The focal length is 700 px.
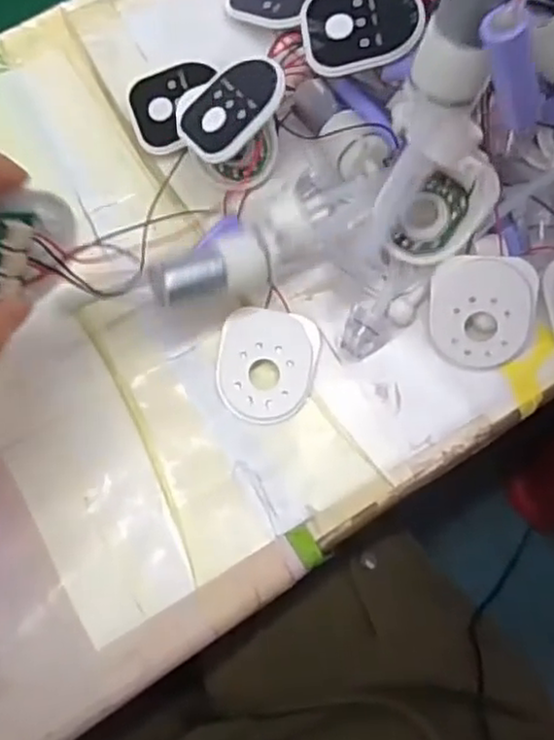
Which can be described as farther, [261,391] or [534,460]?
[534,460]

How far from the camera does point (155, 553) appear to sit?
0.332 m

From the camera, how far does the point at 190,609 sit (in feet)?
1.080

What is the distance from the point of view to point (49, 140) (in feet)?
1.242

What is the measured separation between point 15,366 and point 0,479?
57 millimetres

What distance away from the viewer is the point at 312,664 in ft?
1.512

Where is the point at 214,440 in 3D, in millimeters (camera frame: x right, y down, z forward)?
(-32, 33, 346)

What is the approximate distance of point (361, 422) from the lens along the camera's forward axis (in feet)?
1.162

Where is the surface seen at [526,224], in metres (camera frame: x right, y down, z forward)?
(0.131, -0.079, 0.374)

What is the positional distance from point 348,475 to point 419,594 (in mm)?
181

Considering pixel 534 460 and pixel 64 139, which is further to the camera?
pixel 534 460

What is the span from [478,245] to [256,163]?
4.92 inches

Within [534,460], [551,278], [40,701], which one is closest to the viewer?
[40,701]

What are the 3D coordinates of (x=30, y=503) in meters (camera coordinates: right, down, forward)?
(-0.120, 0.063, 0.335)

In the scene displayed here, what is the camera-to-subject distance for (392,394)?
1.173 feet

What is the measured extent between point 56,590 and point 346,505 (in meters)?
0.143

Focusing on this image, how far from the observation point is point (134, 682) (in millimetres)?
327

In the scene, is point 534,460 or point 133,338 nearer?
point 133,338

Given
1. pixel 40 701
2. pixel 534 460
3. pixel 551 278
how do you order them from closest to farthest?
pixel 40 701 < pixel 551 278 < pixel 534 460

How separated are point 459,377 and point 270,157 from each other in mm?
155

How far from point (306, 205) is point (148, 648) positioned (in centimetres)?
22.4

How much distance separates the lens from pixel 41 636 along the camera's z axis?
31.9 cm

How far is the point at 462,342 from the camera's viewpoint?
35.5 cm
